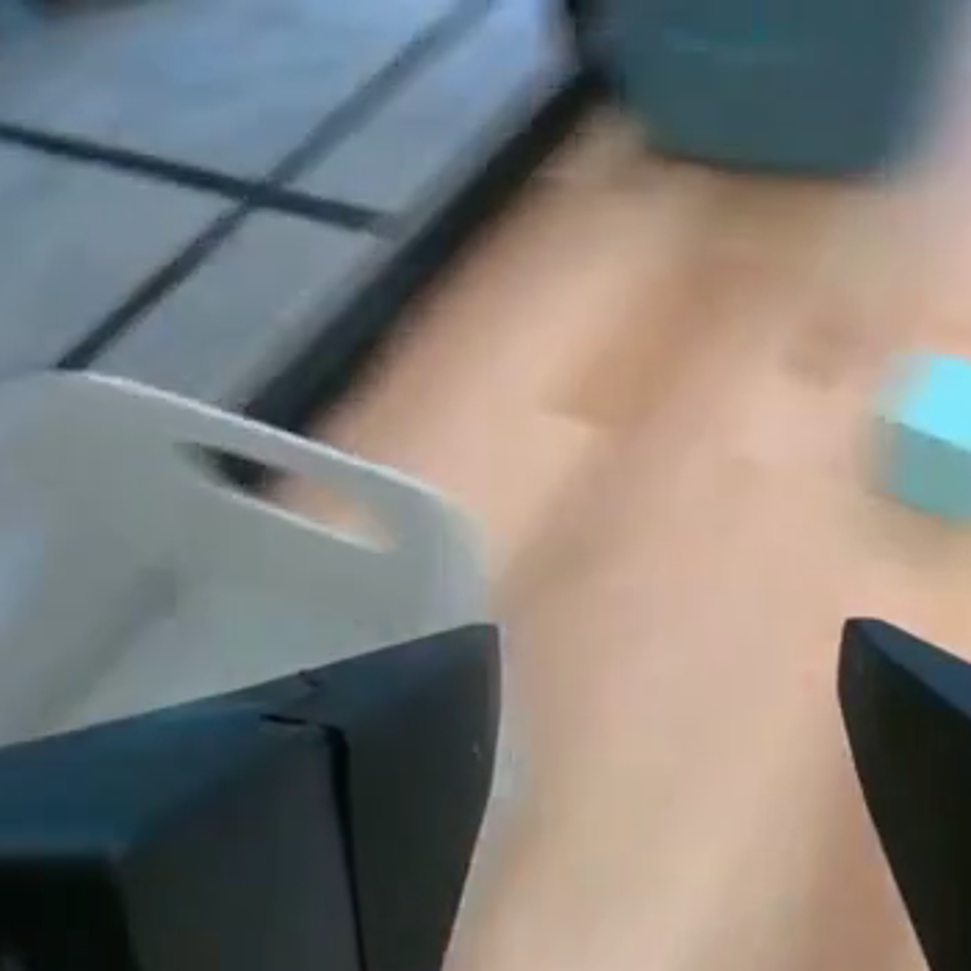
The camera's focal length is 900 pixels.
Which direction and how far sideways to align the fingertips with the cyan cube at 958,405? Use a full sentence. The off-center distance of the cyan cube at 958,405 from the gripper centerline is 8.9 cm right.
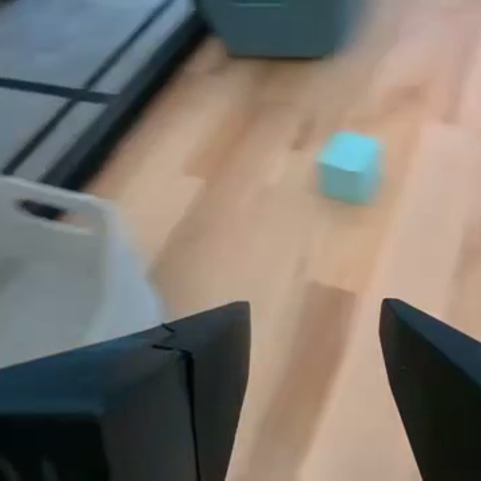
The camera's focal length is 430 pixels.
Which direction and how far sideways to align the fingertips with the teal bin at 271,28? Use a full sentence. The off-center distance of the teal bin at 271,28 from the gripper centerline is 1.3 cm left.
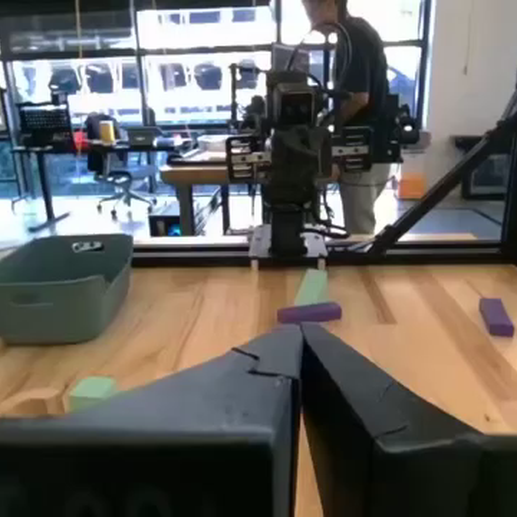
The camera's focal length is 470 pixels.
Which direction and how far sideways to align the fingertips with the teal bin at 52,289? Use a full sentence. The off-center distance of the teal bin at 52,289 from the gripper centerline is 22.2 cm left.
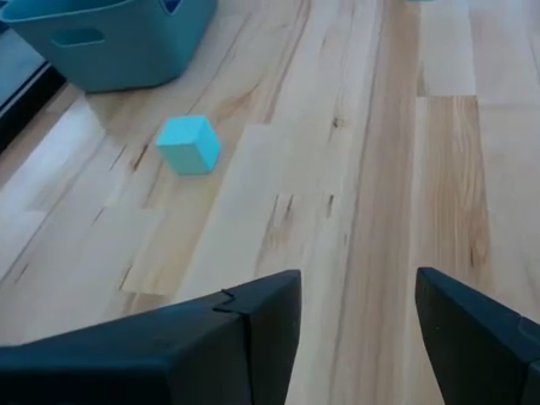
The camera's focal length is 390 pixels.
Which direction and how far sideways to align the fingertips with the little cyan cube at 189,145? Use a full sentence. The off-center distance of the little cyan cube at 189,145 from the gripper centerline is 10.0 cm left.
